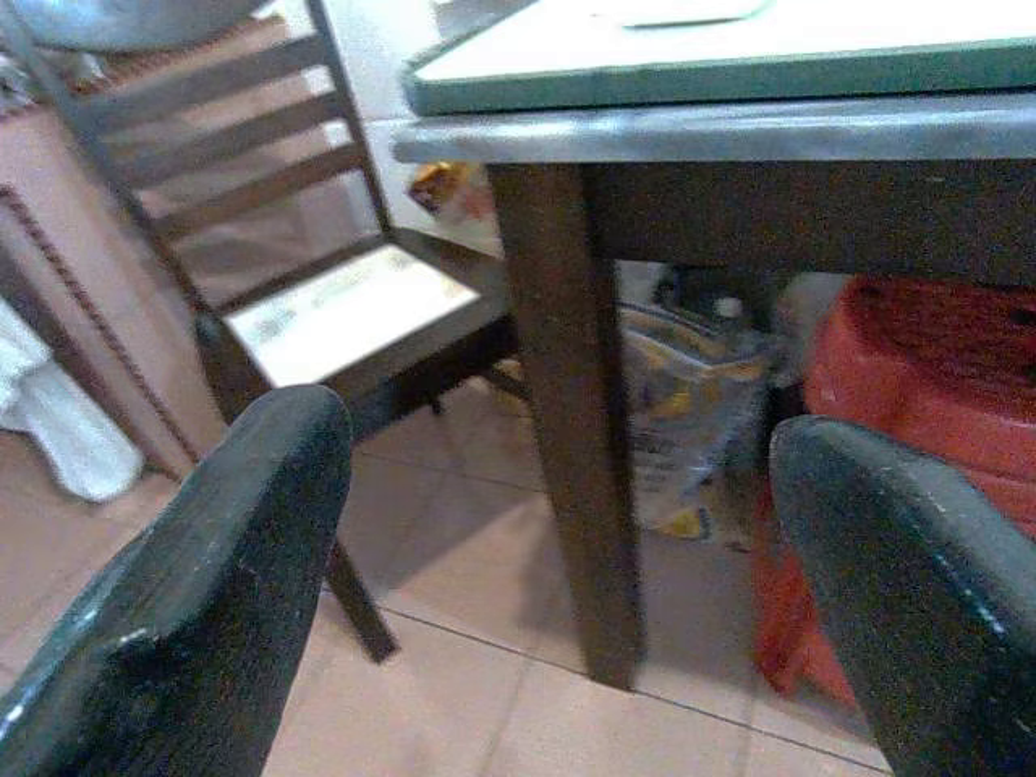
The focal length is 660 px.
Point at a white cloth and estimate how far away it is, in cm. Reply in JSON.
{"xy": [94, 460], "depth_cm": 117.6}
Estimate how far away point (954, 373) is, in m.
0.500
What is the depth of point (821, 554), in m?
0.089
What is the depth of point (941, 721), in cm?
6.6
